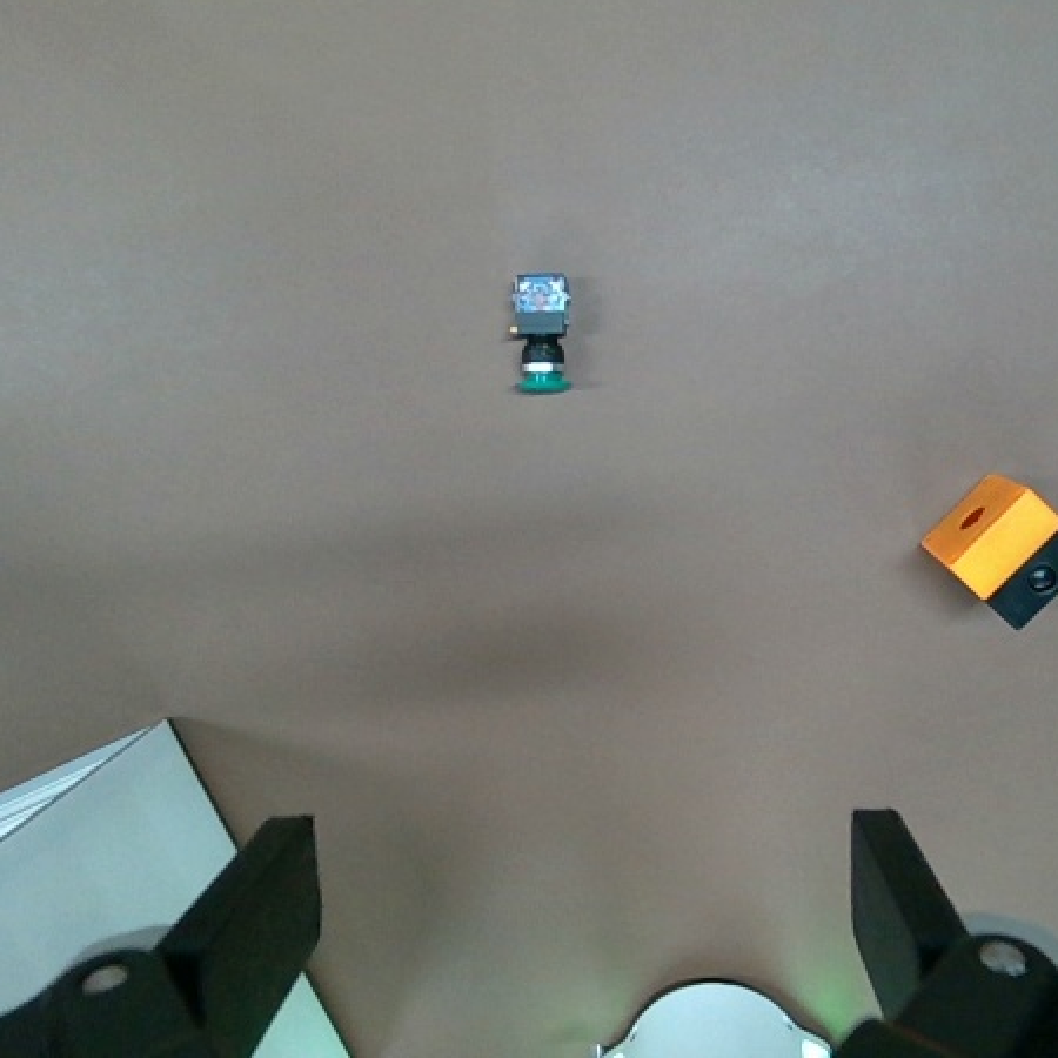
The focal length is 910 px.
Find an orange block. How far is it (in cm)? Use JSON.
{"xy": [1002, 523], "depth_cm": 58.3}
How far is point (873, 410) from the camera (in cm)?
64.6
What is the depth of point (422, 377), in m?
0.653
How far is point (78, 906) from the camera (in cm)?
54.6
